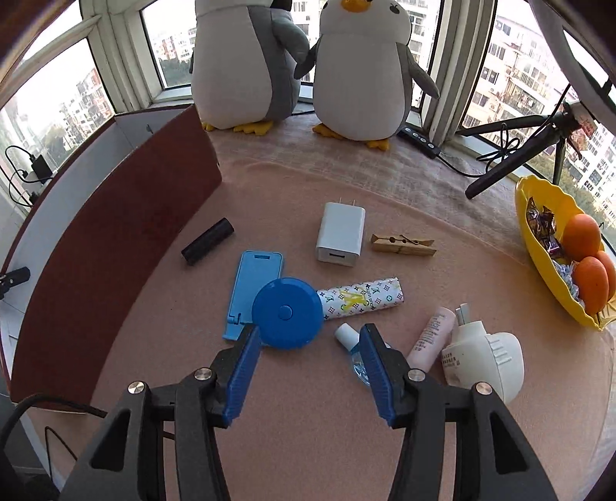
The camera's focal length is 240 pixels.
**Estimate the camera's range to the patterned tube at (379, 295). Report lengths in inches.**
7 inches

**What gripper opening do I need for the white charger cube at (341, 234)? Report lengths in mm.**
34 millimeters

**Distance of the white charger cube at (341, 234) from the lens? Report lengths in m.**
0.19 meters

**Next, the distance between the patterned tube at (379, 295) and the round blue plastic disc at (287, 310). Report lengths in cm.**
7 centimeters

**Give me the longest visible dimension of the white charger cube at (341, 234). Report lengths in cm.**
5 centimeters

